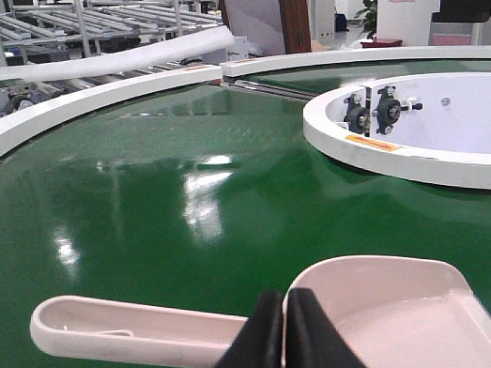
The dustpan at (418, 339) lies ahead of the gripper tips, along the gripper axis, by 17 cm.
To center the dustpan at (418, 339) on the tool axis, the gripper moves 10 cm right and 14 cm down.
